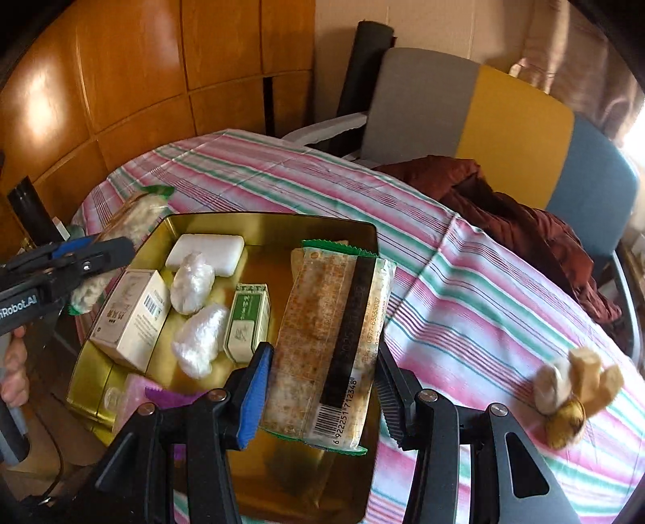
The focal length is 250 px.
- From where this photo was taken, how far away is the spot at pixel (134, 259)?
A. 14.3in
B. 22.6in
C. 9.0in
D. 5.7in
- C
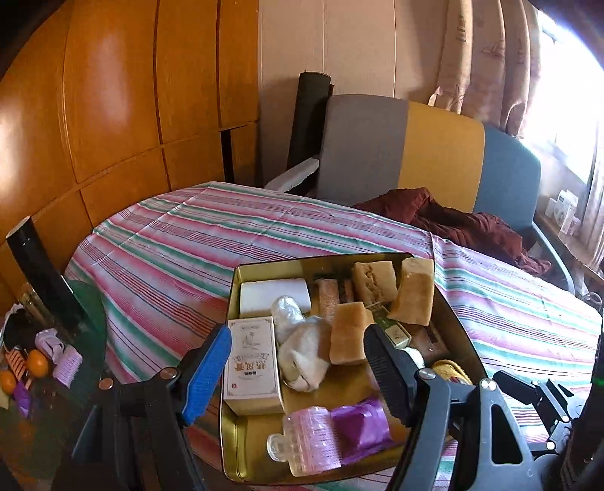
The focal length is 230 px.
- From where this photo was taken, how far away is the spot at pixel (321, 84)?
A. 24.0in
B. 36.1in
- B
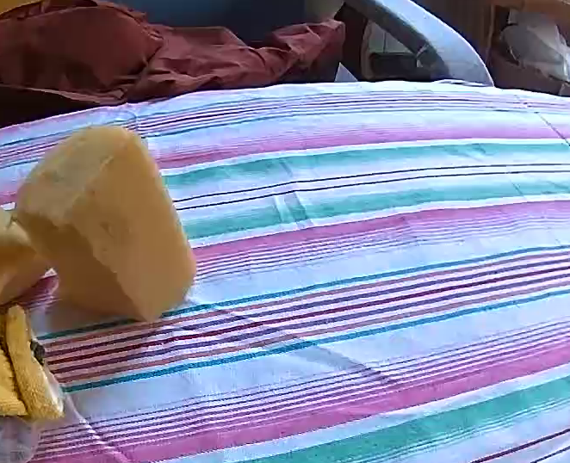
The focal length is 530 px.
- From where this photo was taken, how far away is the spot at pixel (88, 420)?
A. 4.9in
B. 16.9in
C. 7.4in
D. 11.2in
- C
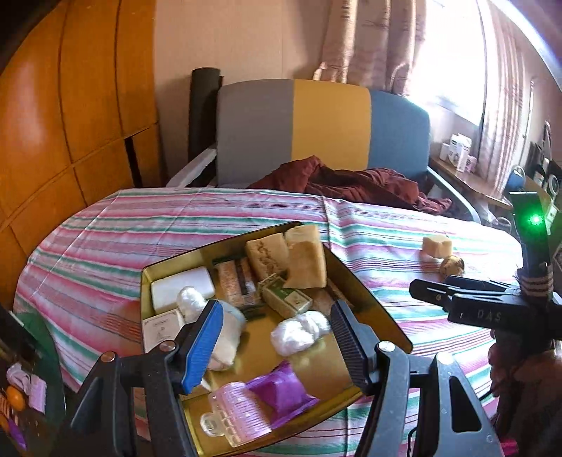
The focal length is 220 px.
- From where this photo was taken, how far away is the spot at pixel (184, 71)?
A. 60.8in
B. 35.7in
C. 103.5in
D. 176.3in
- B
